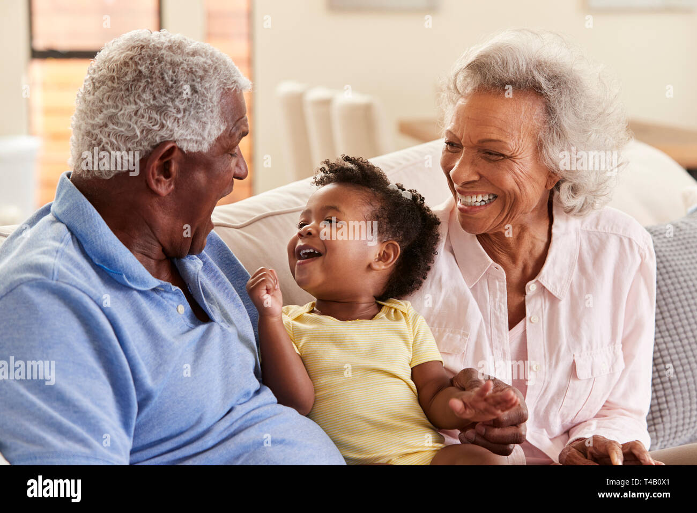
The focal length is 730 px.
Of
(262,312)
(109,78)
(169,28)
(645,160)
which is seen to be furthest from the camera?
(169,28)

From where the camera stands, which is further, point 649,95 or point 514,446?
point 649,95

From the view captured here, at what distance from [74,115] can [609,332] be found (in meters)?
1.13

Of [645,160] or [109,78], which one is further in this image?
[645,160]

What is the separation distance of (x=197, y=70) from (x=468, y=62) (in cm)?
65

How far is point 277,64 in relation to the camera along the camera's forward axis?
5.30 m

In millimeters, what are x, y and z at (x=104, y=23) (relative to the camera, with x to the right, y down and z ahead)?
(-1723, -1648, 5137)

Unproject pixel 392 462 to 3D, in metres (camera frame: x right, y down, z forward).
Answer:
(0.08, 0.37, 1.30)

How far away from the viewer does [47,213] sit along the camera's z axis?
1.21 metres

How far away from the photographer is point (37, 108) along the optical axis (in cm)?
532

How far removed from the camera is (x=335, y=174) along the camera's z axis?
4.98 feet

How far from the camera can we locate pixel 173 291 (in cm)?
119

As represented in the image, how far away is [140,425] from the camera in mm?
1080

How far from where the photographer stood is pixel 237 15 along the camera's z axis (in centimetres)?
528

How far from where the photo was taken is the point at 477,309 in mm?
1517

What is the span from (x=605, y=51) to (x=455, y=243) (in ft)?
14.8

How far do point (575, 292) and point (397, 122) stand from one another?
4.03 m

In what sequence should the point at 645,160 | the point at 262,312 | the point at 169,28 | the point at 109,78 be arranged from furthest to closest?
the point at 169,28, the point at 645,160, the point at 262,312, the point at 109,78

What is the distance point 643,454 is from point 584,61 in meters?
0.82

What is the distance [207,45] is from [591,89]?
837mm

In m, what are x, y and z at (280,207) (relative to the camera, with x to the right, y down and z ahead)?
(-0.16, -0.11, 1.66)

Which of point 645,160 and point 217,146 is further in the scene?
point 645,160

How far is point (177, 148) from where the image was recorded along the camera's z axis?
113cm
